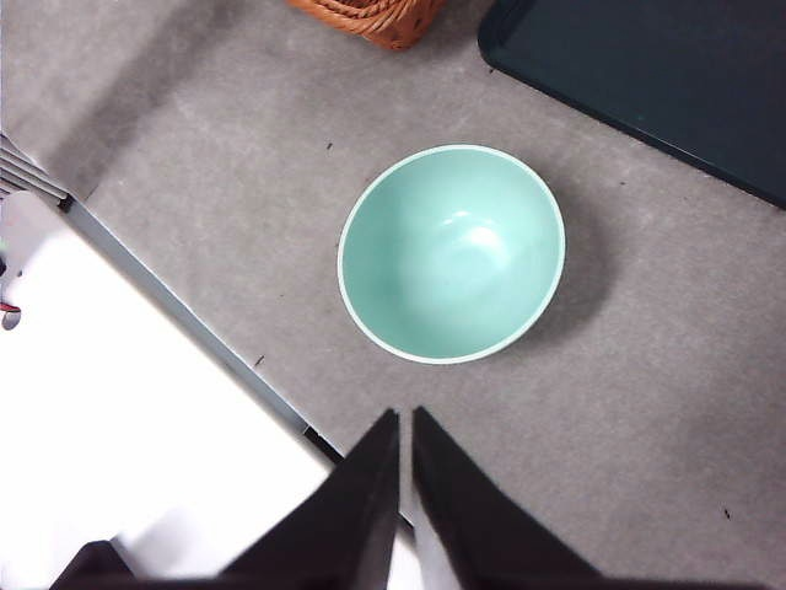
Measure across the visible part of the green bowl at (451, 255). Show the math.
True size ≈ 11.9 cm
Edges: (338, 255), (564, 255)
Size in pixels = 564 - 338 = 226 px
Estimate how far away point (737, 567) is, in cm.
25.6
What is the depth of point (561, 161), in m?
0.339
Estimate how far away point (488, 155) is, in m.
0.296
